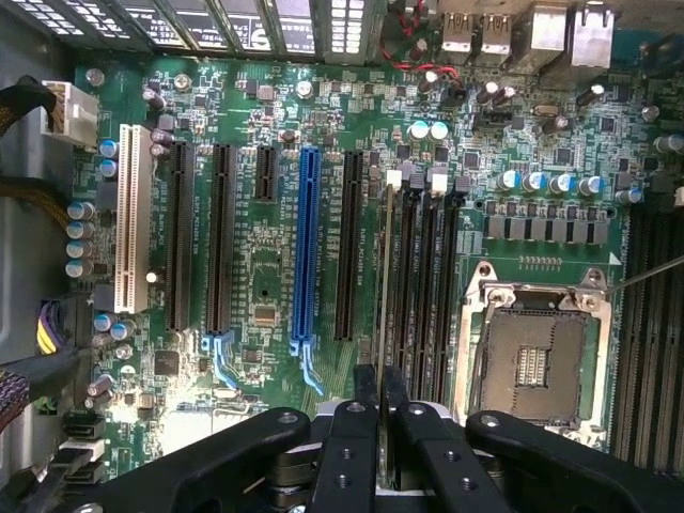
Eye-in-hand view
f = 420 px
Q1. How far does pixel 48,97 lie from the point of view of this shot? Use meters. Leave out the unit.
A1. 0.155

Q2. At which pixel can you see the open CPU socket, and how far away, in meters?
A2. 533,341, 0.208 meters

